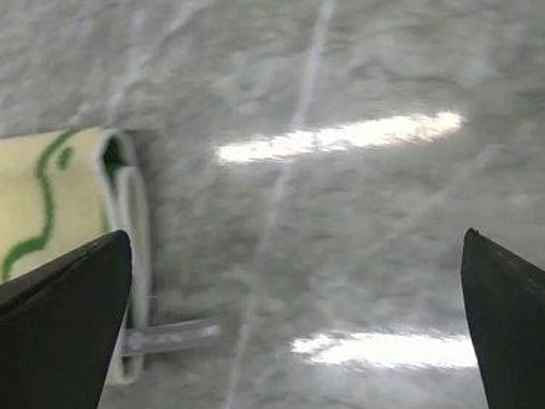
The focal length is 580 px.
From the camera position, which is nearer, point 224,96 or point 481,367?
point 481,367

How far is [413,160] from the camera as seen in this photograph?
22.5cm

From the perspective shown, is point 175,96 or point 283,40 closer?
point 283,40

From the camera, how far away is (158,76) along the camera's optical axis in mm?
291

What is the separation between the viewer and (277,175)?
258 mm

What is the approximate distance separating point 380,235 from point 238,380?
0.101 m

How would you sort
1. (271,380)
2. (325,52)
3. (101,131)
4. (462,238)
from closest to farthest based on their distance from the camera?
(462,238) < (325,52) < (271,380) < (101,131)

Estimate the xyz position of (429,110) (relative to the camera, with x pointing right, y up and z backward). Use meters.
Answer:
(0.061, 0.037, -0.220)

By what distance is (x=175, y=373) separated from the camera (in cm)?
29.5

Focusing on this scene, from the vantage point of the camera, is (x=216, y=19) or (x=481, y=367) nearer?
(x=481, y=367)

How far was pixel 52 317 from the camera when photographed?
0.110 meters

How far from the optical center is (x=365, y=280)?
0.781 ft

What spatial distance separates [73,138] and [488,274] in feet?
0.754

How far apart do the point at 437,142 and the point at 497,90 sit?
3.0 centimetres

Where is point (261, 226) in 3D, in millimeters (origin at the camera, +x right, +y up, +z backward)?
(-5, -10, -263)

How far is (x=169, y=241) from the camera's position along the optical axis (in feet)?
0.961

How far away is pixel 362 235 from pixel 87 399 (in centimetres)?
13.8

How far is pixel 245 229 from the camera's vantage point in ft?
0.881

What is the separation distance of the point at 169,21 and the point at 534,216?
0.634 feet

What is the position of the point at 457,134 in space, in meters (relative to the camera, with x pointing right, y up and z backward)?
(0.071, 0.027, -0.215)

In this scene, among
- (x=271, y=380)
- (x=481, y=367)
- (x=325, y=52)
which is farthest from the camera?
(x=271, y=380)

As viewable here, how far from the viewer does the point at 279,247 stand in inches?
10.21

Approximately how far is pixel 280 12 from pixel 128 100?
98mm
